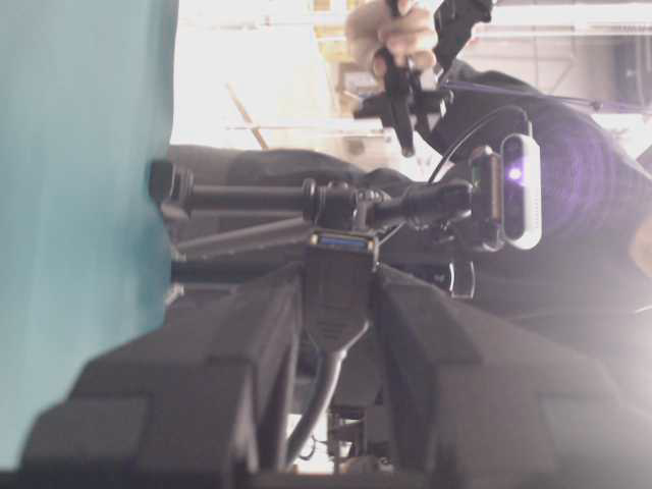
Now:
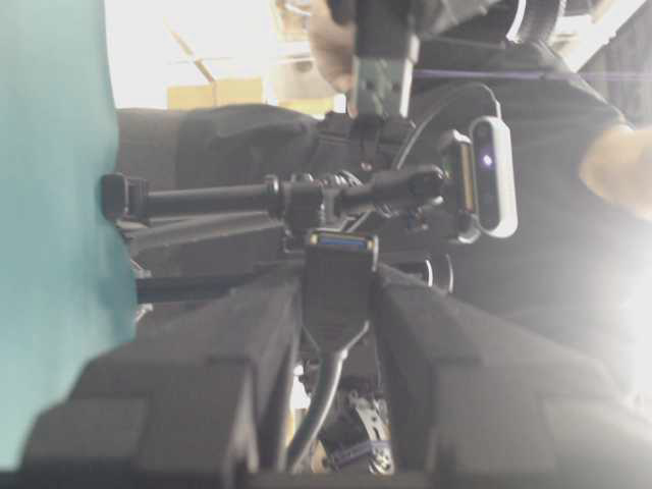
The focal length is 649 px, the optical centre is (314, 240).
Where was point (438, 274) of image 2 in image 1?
[461, 281]
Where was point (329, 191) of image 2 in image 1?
[363, 202]
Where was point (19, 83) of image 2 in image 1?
[90, 52]
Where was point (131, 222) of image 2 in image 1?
[174, 208]
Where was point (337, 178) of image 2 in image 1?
[372, 193]
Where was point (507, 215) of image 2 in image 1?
[532, 225]
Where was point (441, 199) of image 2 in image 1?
[470, 212]
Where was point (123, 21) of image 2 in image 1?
[189, 82]
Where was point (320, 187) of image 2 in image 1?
[354, 196]
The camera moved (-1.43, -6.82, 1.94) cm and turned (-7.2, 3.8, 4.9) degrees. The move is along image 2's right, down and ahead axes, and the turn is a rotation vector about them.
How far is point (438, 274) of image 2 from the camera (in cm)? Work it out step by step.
Same point in image 1: (461, 281)
Lens distortion: small
With the camera's turn undone = (461, 281) rotated by (7.2, -3.8, -4.9) degrees = (416, 189)
Parallax in y = 189 - 274 = -85 px
Pixels from centre = 189 - 240 = -51 px
Depth = (focal length × move down - pixels from centre × move ahead) / parallax = (649 × (-6.82) - (-51) × 1.94) / (-85) = (-4426.18 - (-98.94)) / (-85) = -4327.24 / (-85) = 50.9 cm
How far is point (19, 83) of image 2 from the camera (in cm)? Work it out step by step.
Same point in image 1: (90, 52)
Lens distortion: small
With the camera's turn undone = (90, 52) rotated by (7.2, -3.8, -4.9) degrees = (9, -23)
Parallax in y = -23 - 83 = -106 px
Pixels from centre = -23 - 240 = -263 px
Depth = (focal length × move down - pixels from centre × move ahead) / parallax = (649 × (-6.82) - (-263) × 1.94) / (-106) = (-4426.18 - (-510.22)) / (-106) = -3915.96 / (-106) = 36.9 cm
